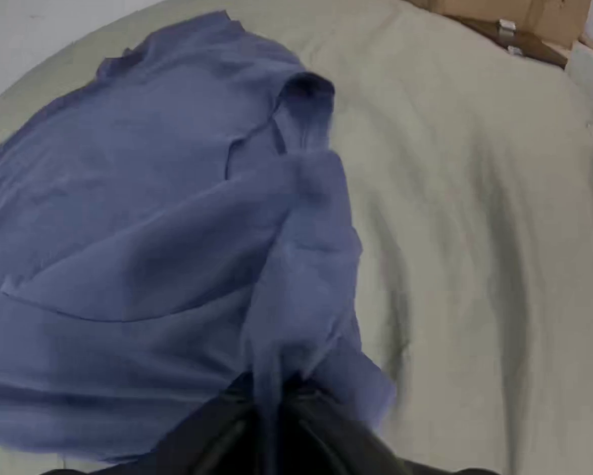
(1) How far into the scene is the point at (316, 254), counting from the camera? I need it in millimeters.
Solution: 129 mm
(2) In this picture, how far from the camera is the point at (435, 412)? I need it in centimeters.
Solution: 9.7 cm
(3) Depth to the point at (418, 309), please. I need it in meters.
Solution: 0.121 m
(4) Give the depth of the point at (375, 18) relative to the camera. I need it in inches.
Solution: 12.7 in
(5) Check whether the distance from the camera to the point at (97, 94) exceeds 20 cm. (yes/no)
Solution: yes
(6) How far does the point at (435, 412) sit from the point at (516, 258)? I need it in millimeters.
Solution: 94 mm
